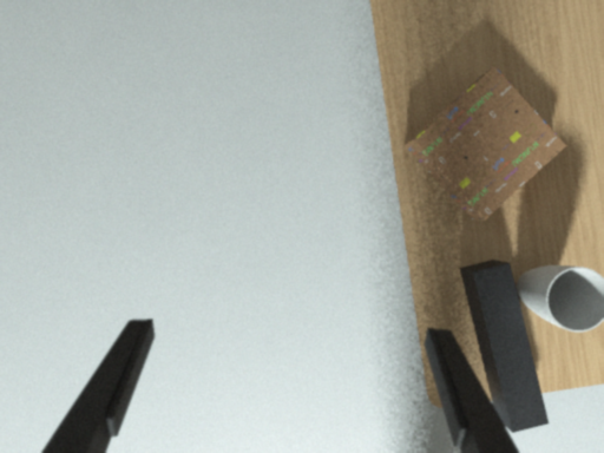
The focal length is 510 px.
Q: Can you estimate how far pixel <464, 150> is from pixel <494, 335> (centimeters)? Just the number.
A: 16
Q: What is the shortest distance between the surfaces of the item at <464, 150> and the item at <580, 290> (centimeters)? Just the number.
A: 6
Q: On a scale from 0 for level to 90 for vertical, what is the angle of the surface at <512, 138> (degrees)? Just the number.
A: 0
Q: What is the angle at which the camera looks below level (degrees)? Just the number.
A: 89
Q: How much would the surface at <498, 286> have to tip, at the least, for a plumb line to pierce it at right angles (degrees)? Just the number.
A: 0
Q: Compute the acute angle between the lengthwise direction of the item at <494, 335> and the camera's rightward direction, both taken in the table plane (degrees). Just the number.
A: 76
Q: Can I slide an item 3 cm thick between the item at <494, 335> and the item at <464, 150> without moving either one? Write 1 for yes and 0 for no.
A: 1
